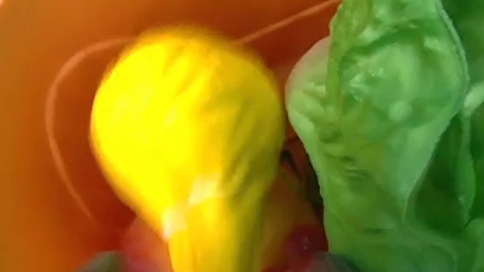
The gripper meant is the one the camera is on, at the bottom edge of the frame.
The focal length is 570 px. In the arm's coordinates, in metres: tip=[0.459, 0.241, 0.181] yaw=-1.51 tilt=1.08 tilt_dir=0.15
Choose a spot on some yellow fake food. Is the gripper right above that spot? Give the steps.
Yellow fake food: at (186, 128)
Where the gripper would land: (219, 264)
Offset right in the image ≈ -0.007 m
Offset up in the image ≈ 0.034 m
Image right, in the arm's axes = (cos(yaw), sin(yaw)) = (cos(-1.51), sin(-1.51)) = (0.061, -0.998)
Image up, in the arm's axes = (-sin(yaw), cos(yaw)) = (0.998, 0.061)
Move = offset right × image right + offset up × image up = -0.007 × (0.061, -0.998) + 0.034 × (0.998, 0.061) = (0.034, 0.009) m
Target = tip + move = (0.459, 0.241) + (0.034, 0.009) = (0.493, 0.250) m
Distance to move = √(0.034² + 0.009²) = 0.035 m
Lined up (within 0.02 m)? 0.035 ≥ 0.02, so no
